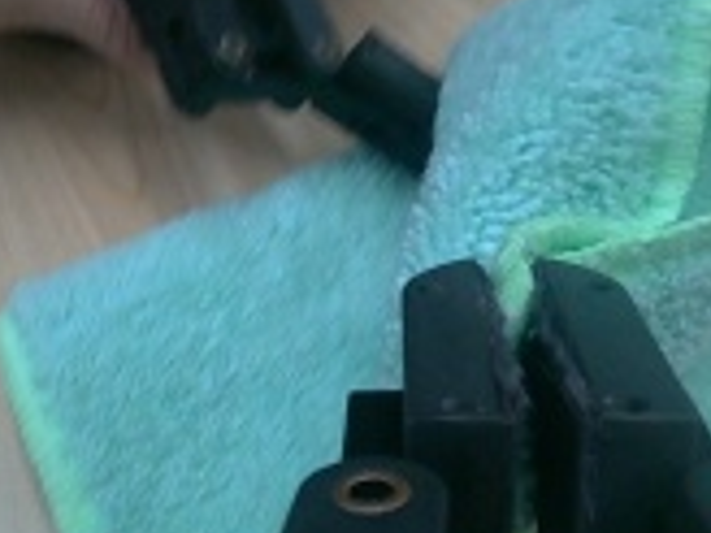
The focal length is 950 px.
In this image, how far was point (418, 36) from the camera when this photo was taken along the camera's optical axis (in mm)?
267

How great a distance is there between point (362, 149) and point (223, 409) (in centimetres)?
7.2

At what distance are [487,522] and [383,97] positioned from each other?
144 millimetres

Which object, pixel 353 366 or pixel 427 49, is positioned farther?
pixel 427 49

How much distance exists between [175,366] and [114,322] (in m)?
0.018

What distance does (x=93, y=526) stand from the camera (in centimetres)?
19.1

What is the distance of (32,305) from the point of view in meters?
0.219

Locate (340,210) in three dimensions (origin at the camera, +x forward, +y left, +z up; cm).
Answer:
(22.2, 0.3, 1.3)

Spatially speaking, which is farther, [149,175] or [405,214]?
[149,175]

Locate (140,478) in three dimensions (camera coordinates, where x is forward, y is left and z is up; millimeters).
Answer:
(195, 43, -44)

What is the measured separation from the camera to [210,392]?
8.01 inches

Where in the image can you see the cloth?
(678, 45)

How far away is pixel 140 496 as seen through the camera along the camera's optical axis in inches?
7.60

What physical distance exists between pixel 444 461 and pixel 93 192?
0.198 metres

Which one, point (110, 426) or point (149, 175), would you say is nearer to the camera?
point (110, 426)

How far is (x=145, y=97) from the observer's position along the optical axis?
10.76 inches

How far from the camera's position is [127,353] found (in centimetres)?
20.9

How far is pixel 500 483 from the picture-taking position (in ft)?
0.251
